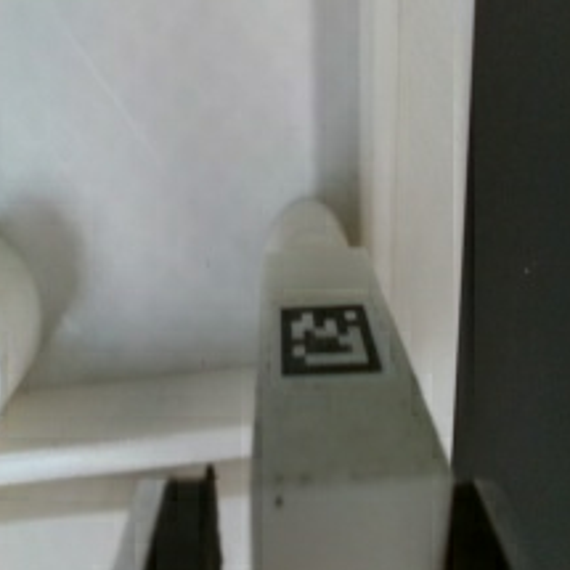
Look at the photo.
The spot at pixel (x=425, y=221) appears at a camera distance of 12.9 cm.
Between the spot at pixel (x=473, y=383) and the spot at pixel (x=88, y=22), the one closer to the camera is the spot at pixel (x=88, y=22).
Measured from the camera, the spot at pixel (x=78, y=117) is 14.6 cm away.
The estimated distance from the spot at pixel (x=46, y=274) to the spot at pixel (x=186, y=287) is 5.1 cm.
